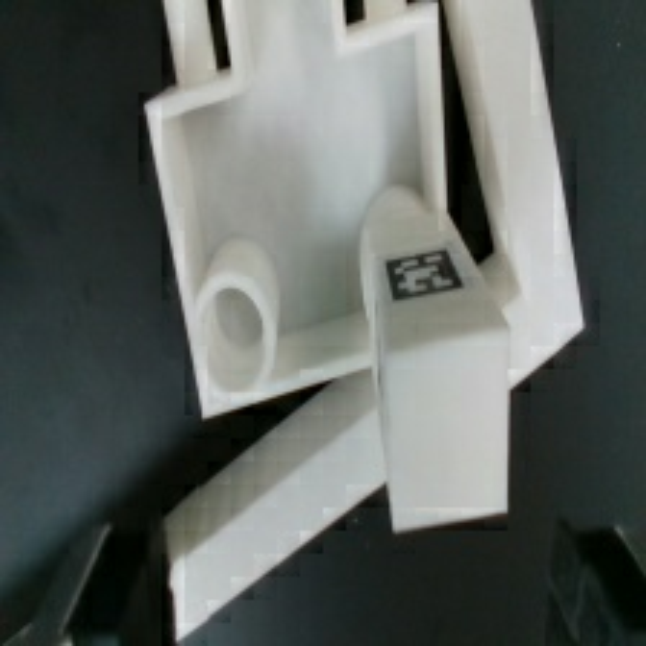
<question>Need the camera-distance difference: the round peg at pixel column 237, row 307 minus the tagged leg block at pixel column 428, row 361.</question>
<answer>~8.5 cm</answer>
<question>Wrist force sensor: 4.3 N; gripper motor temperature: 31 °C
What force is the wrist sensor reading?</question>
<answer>The wrist force sensor reads 4.3 N.</answer>
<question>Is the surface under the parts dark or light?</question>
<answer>Dark</answer>
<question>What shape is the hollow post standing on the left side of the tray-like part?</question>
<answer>Cylinder</answer>
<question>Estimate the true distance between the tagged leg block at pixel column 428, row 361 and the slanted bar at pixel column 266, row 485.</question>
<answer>~10.2 cm</answer>
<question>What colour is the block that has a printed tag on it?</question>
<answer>The block with the tag is white.</answer>
